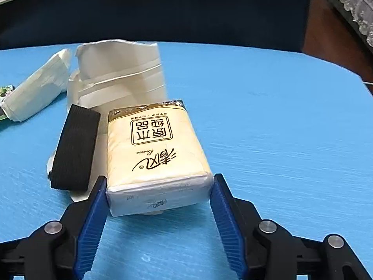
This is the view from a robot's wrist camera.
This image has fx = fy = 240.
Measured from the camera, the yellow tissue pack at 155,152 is 12.2 cm away.
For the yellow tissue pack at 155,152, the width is 5.0 cm.
